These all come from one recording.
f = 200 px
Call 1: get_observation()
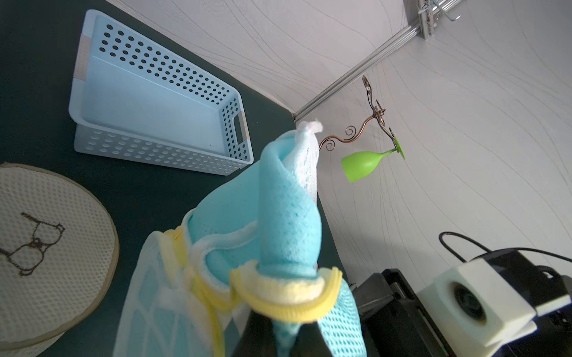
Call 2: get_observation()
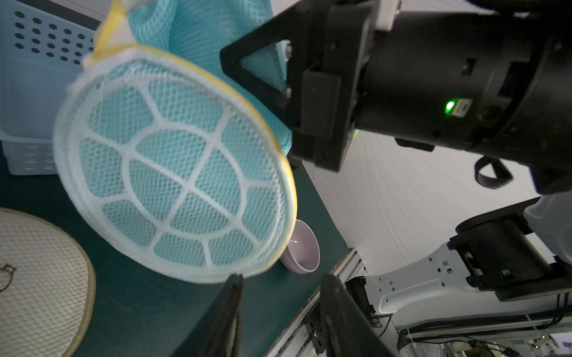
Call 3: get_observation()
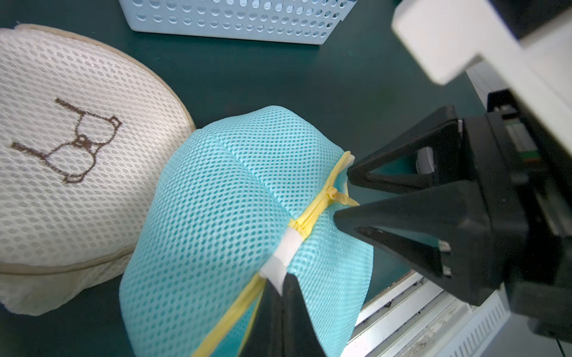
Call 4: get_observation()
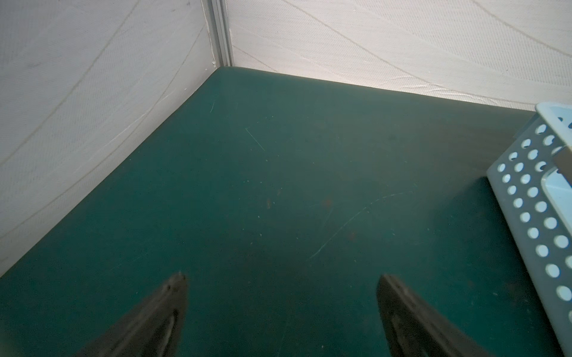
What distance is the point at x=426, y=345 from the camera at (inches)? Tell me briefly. Roughly 2.6 inches.
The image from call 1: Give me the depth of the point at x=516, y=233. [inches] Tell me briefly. Estimated at 20.6 inches.
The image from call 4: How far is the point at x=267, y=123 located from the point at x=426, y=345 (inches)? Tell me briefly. About 10.6 inches, straight-line.
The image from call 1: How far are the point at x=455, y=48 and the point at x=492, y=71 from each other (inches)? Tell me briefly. Estimated: 5.0 inches.
